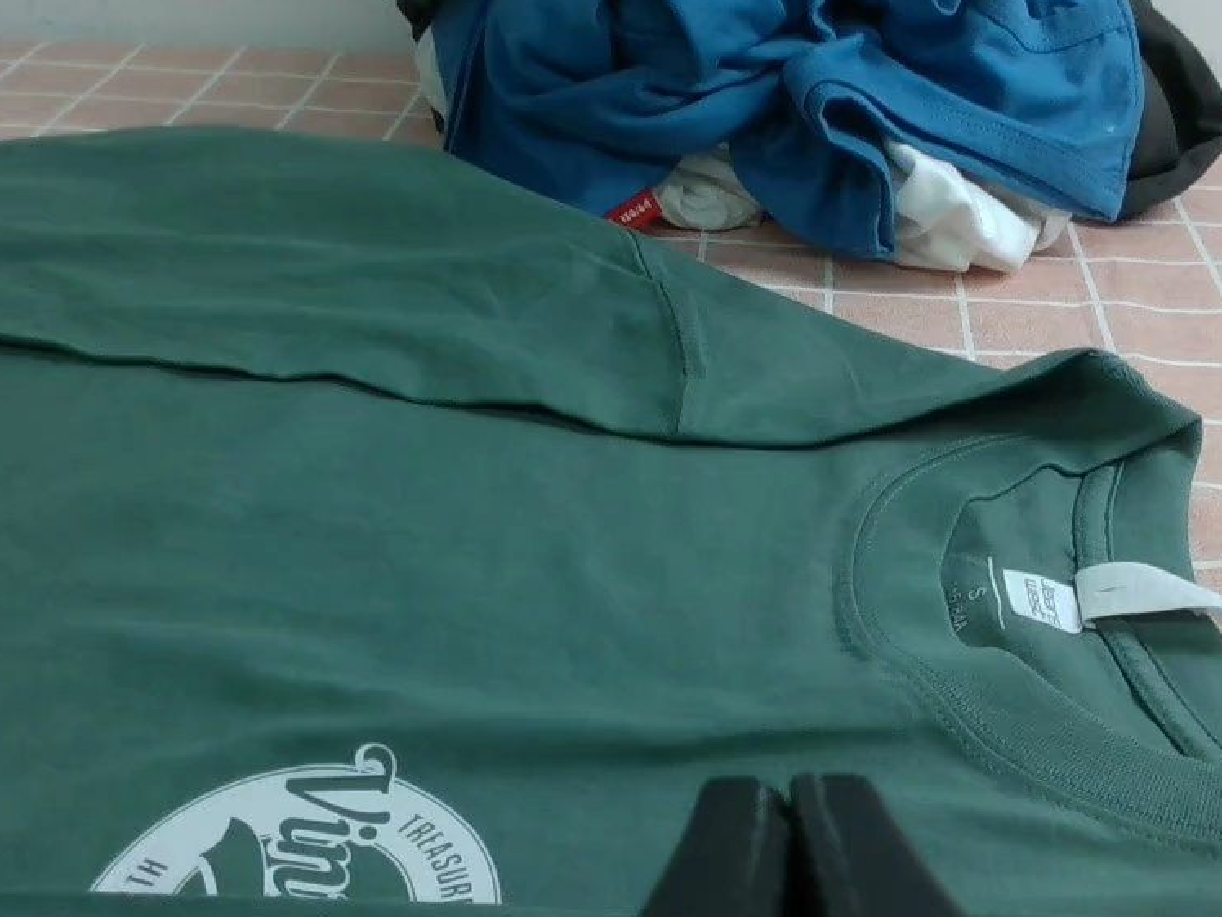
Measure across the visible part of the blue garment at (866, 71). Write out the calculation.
Real size: about 26.1 cm
Edges: (445, 5), (1139, 114)
Apparent size = sqrt((1139 - 445)^2 + (114 - 5)^2) = 703 px
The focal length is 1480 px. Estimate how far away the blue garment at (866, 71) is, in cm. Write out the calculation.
Depth = focal length * real size / apparent size = 1480 * 26.1 / 703 = 54.9 cm
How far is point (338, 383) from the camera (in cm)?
44.9
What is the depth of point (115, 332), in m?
0.464
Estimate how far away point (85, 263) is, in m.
0.496
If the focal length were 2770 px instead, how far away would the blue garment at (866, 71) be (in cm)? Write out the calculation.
Depth = focal length * real size / apparent size = 2770 * 26.1 / 703 = 102.8 cm
